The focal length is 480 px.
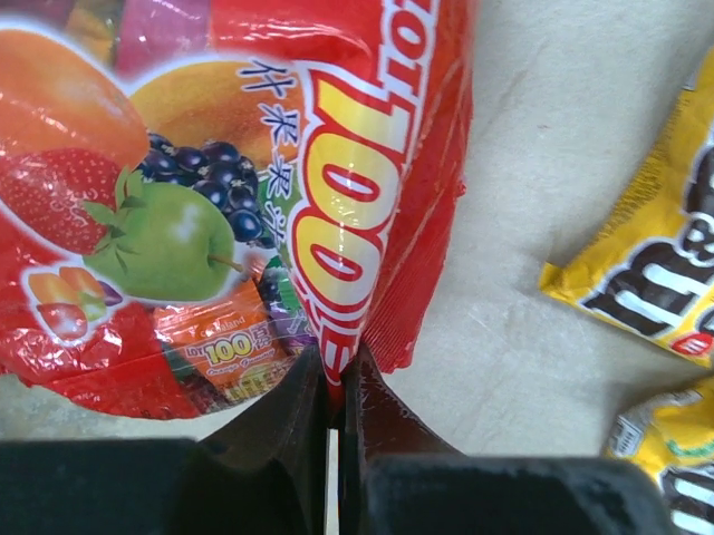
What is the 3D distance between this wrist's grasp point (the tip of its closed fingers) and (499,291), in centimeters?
6.3

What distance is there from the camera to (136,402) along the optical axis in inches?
5.32

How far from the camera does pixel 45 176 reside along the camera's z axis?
4.48 inches

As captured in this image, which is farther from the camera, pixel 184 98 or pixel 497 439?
pixel 497 439

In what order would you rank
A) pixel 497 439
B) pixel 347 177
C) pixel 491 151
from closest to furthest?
pixel 347 177, pixel 491 151, pixel 497 439

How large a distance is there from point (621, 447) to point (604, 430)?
1.0cm

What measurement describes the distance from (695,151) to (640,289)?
0.130ft

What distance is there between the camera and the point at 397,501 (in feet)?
0.100

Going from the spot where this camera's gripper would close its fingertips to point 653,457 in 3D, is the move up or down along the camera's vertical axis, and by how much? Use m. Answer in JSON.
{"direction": "down", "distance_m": 0.041}

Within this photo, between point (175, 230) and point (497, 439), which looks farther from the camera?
point (497, 439)

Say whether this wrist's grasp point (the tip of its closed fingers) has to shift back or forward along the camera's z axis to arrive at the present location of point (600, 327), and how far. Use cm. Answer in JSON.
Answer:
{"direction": "forward", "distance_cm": 2.0}

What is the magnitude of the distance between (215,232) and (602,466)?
103mm

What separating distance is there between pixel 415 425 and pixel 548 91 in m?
0.114

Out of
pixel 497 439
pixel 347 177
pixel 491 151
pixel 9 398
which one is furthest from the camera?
pixel 9 398

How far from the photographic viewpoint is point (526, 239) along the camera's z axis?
16.2cm

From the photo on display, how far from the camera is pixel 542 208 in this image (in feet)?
0.519

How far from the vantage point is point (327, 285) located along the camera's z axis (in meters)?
0.108

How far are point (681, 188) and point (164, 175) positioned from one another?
13.4cm

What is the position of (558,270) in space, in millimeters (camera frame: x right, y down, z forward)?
(65, 1, 154)

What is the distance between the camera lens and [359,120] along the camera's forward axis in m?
0.095

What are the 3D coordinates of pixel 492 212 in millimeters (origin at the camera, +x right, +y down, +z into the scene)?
(46, -19, 162)

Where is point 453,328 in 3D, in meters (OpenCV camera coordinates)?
(0.036, 0.023, 0.178)

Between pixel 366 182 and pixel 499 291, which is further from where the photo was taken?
pixel 499 291

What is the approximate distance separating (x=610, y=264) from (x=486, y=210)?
0.139 feet

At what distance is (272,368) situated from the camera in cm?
13.0

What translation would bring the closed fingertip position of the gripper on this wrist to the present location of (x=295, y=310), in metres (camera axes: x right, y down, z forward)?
(-0.011, -0.015, -0.025)

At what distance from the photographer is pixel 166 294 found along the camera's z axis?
0.124 m
